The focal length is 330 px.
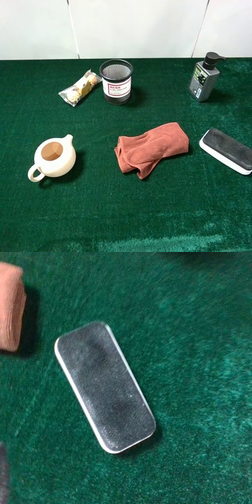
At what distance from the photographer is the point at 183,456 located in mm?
348

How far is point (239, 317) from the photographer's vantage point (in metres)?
0.374

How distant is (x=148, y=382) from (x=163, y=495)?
11.8 centimetres

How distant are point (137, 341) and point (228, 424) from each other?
0.436ft

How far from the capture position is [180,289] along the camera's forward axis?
14.49 inches

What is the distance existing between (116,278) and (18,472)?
0.224m

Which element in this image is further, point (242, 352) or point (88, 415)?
point (242, 352)

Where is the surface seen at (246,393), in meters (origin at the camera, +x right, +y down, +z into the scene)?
(0.132, 0.017, 0.365)

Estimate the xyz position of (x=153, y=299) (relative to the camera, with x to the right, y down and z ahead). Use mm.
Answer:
(31, -86, 363)

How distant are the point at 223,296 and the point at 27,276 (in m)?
0.214

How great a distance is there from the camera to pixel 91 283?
0.355m

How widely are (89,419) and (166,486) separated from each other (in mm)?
108

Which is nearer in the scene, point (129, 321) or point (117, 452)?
point (117, 452)

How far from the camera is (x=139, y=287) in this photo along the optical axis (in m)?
0.362

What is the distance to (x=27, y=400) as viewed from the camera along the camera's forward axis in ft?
1.090

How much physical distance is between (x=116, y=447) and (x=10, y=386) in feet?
0.404

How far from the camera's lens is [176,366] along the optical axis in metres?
0.357

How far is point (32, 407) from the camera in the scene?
33.2 centimetres

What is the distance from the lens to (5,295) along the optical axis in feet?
1.008

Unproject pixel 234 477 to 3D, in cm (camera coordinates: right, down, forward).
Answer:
(11.5, 10.5, 35.4)
